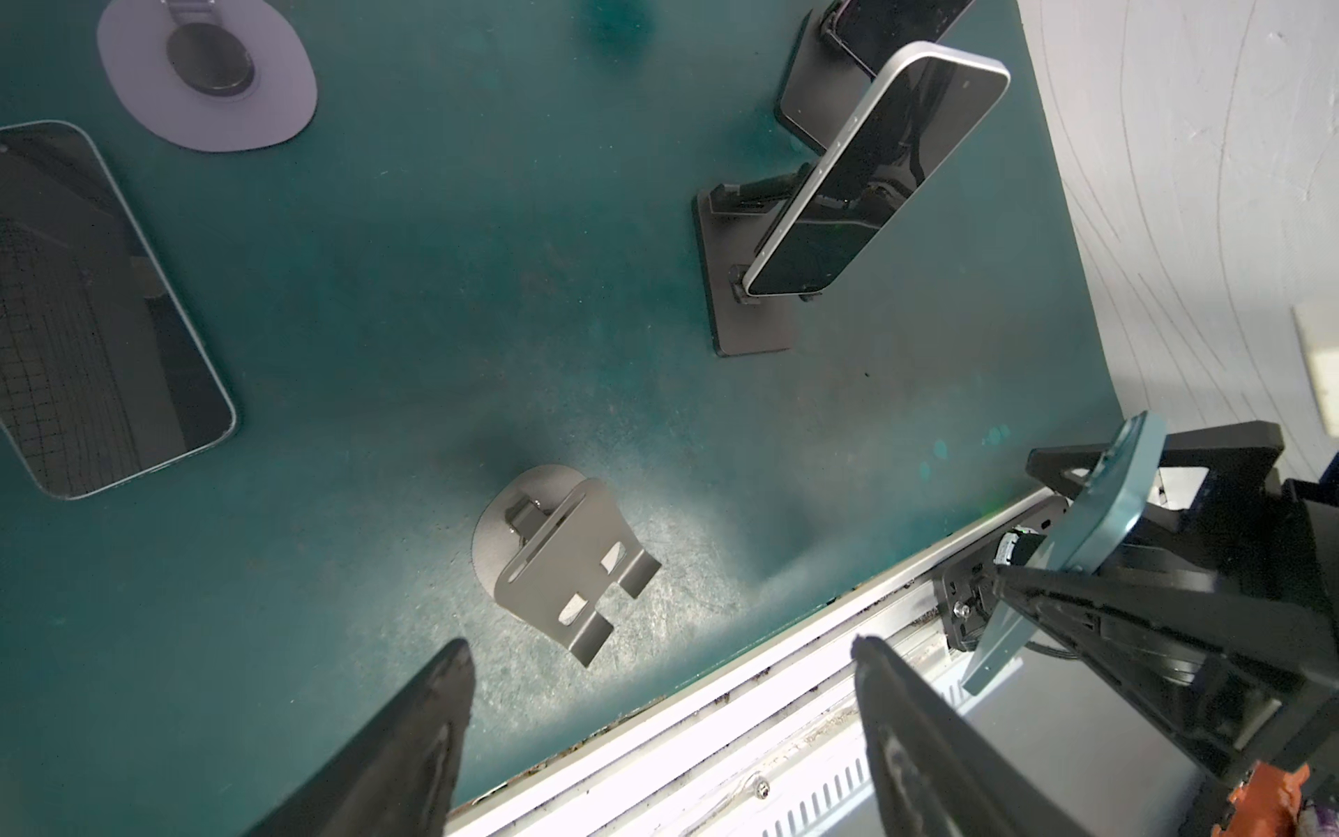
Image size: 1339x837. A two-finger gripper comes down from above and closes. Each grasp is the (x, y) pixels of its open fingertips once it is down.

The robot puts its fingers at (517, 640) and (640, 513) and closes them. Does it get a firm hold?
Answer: Yes

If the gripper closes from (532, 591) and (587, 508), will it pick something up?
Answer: No

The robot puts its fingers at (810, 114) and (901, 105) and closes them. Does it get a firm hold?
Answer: No

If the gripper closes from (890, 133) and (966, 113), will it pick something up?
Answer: No

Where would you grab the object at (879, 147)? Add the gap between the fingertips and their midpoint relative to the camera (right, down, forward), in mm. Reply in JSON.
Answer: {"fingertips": [[882, 45], [922, 206]], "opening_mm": 73, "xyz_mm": [114, -122, 223]}

